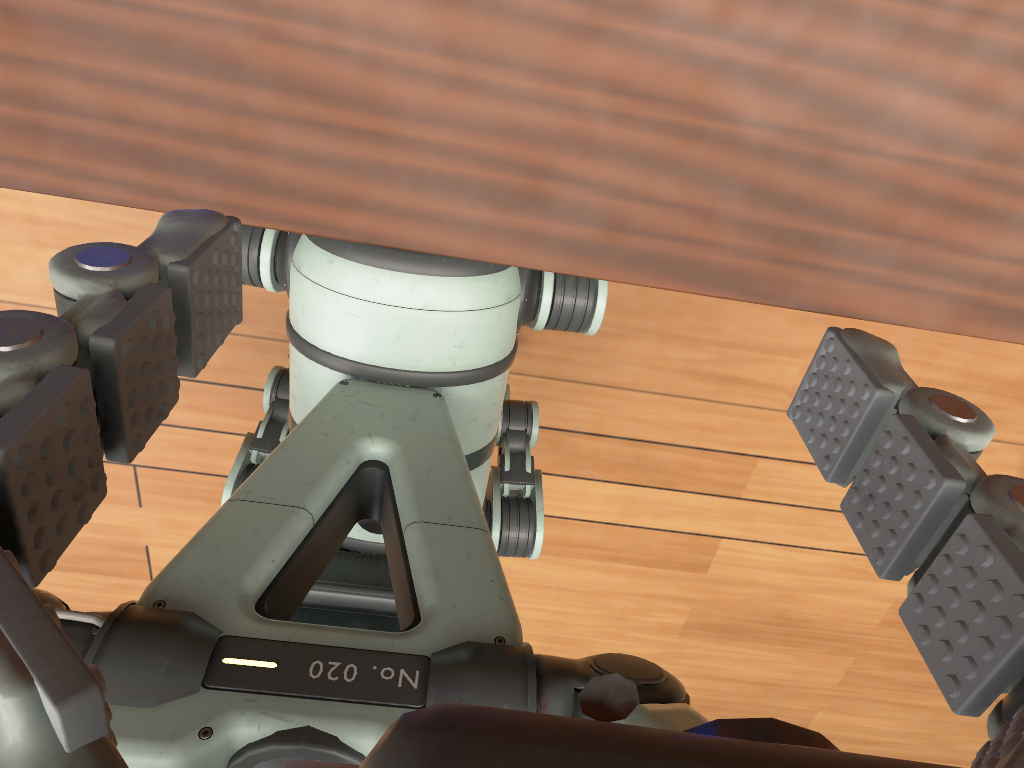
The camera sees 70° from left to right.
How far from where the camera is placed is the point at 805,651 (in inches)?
80.46

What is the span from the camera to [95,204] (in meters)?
1.331

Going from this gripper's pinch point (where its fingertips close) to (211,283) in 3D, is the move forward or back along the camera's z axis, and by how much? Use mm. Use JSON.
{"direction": "back", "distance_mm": 22}

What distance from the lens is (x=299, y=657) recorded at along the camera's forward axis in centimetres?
49.2

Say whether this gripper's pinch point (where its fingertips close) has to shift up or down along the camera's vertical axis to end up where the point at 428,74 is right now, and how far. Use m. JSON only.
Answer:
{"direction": "up", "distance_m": 0.134}

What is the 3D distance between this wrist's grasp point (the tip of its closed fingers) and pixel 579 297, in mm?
684

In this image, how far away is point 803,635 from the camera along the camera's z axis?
200.5cm

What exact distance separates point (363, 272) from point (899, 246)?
487 mm

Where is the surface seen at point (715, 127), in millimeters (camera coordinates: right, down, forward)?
(100, -126, 360)

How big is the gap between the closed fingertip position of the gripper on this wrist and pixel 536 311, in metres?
0.692

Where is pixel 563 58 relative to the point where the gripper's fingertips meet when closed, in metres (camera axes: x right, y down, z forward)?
(0.020, -0.140, 0.194)

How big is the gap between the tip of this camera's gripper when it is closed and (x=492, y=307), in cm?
61.9

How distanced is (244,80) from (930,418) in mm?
335

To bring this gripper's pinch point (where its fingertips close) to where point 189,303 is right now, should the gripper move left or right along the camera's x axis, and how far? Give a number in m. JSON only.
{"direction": "left", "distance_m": 0.058}

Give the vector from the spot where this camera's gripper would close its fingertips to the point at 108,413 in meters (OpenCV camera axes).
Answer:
(-0.062, 0.017, -0.045)

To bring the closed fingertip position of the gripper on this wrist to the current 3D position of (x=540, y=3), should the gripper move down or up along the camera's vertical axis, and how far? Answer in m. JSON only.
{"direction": "up", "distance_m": 0.159}

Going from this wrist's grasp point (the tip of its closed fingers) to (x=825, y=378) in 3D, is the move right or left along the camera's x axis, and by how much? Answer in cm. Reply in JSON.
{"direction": "right", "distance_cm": 5.8}

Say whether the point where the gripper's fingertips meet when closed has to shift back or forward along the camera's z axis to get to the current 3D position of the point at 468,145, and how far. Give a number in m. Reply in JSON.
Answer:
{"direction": "forward", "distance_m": 0.216}

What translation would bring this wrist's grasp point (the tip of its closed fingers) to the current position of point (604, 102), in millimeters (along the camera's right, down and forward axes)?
(40, -123, 205)

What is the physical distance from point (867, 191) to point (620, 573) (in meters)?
1.604
